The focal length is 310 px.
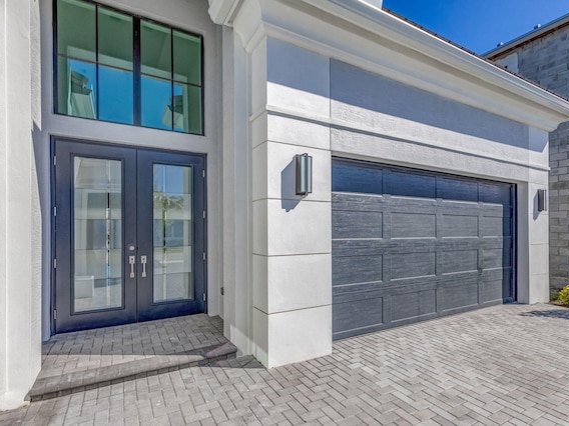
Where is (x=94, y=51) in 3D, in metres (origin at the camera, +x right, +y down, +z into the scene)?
(-2.85, -2.43, 4.61)

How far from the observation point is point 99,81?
15.1ft

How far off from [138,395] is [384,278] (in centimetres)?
351

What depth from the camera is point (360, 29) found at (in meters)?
4.04

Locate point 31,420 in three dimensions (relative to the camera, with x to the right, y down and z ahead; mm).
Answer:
(-2136, 1757, 2593)

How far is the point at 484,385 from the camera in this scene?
3157 mm

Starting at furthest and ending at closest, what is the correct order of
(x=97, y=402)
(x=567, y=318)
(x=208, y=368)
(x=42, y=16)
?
1. (x=567, y=318)
2. (x=42, y=16)
3. (x=208, y=368)
4. (x=97, y=402)

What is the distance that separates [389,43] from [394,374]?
169 inches

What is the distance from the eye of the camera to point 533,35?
836 centimetres

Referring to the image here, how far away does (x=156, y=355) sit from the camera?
357cm

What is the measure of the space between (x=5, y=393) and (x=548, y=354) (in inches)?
235

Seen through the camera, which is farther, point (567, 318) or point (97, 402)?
point (567, 318)

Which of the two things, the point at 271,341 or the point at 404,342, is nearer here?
the point at 271,341

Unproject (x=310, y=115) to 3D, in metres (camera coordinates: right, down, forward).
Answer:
(0.32, -1.21, 3.81)

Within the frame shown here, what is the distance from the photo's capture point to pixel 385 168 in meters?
4.77

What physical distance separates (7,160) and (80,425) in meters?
2.39

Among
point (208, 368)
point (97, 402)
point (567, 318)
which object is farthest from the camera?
point (567, 318)

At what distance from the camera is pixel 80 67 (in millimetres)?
4541

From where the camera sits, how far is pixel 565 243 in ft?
26.1

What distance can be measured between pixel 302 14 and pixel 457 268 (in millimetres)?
4905

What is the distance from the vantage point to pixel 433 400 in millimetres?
2900

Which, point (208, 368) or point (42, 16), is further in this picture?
point (42, 16)

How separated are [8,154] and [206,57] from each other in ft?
11.3
